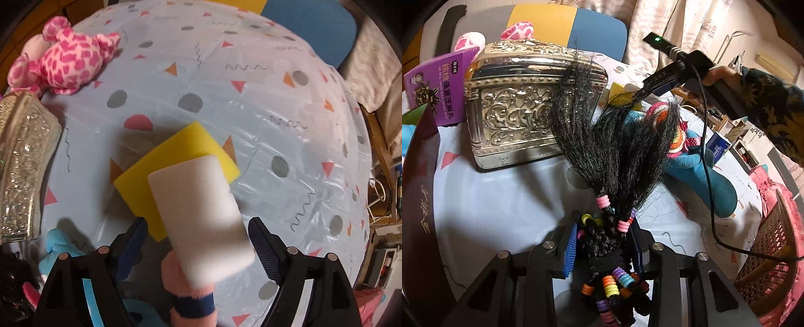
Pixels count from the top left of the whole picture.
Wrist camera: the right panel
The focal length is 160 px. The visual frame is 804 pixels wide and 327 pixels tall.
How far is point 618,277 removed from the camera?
7.5cm

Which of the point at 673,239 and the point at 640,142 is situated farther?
the point at 673,239

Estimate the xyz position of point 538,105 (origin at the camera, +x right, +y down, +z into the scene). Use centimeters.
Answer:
(-4.7, -5.1, 9.9)

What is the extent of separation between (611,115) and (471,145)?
4.51 inches

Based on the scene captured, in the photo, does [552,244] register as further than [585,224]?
No

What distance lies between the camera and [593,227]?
9.7 centimetres

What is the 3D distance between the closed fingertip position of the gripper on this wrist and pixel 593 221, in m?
0.030

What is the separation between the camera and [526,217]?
0.107 m

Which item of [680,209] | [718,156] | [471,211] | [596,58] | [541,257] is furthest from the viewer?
[596,58]

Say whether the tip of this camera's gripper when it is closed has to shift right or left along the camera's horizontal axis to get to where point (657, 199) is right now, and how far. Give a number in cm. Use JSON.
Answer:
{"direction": "right", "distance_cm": 6.5}

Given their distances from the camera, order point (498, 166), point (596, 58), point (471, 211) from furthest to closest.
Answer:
point (596, 58), point (498, 166), point (471, 211)

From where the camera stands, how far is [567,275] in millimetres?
65

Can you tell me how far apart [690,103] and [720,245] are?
126.4 centimetres

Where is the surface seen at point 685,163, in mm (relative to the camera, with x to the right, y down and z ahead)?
(96, -14, 157)

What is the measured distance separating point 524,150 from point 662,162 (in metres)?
0.111

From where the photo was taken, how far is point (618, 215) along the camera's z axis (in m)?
0.093

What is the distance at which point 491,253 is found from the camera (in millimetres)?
78

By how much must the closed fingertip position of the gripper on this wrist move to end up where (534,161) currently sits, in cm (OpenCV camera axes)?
(-6.7, -4.9, 1.5)

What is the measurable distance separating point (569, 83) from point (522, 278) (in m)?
0.141

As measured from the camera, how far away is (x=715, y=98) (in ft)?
0.581

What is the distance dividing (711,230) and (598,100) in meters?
0.212

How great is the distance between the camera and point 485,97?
2.71 inches

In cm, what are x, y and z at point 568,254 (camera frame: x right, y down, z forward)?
(-1.8, 4.2, 7.4)

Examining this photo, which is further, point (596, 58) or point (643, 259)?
point (596, 58)

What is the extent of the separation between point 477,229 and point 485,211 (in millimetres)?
17

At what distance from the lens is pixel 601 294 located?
0.238 ft

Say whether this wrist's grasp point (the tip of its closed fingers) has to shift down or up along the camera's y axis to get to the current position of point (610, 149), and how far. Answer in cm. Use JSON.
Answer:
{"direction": "up", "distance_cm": 5.1}
